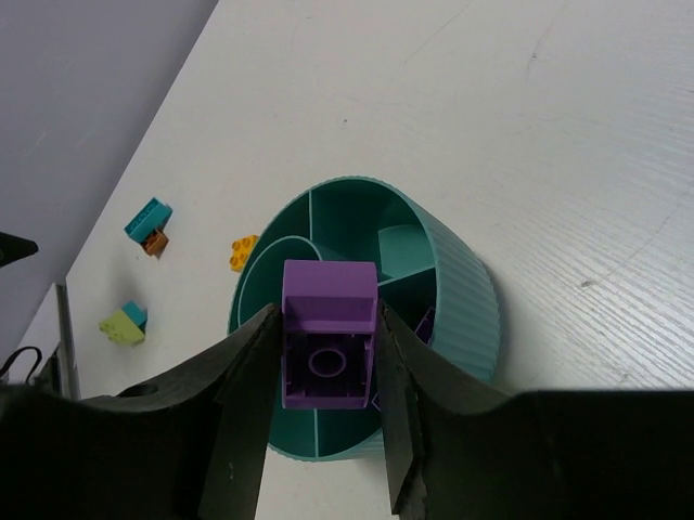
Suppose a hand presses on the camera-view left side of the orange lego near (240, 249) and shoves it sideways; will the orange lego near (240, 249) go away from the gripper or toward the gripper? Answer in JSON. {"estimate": "toward the gripper"}
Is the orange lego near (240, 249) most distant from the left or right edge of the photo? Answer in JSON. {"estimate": "right"}
